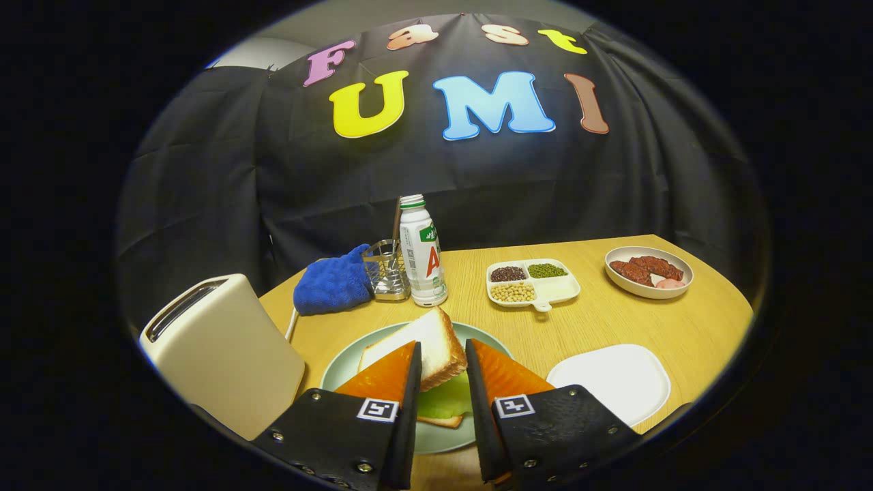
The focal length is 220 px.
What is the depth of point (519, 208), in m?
0.644
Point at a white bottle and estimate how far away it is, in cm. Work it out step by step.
Position in the image: (421, 251)
Edges: (402, 254), (438, 248)
Size in pixels = sqrt((438 - 402)^2 + (254 - 248)^2) = 36 px
True size ≈ 6.0 cm
Distance from the camera = focal length * true size / size in pixels = 220 * 6.0 / 36 = 36.7 cm
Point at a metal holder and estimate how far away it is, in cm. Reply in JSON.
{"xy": [386, 271], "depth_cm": 40.8}
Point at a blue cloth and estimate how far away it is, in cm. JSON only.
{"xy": [333, 281], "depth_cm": 39.4}
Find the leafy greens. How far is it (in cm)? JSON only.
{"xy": [445, 404], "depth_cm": 15.5}
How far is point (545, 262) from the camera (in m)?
0.436
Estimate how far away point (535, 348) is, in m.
0.242
